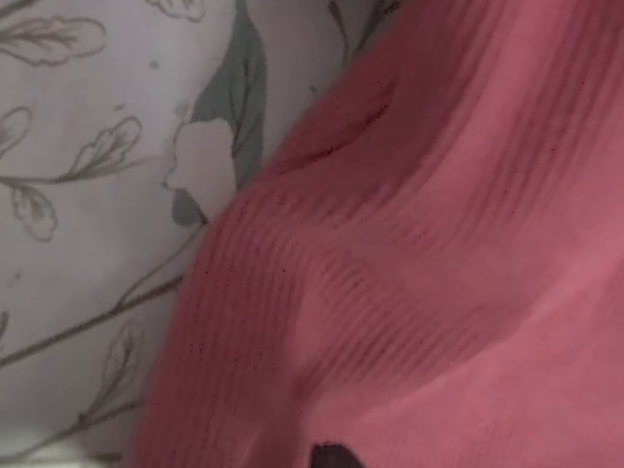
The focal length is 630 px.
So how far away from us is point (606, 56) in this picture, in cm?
8.8cm
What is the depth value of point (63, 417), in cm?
9.7cm
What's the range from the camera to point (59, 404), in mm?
96mm
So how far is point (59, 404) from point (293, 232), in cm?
4.4cm
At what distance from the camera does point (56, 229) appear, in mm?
86mm
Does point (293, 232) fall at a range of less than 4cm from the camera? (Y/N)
N
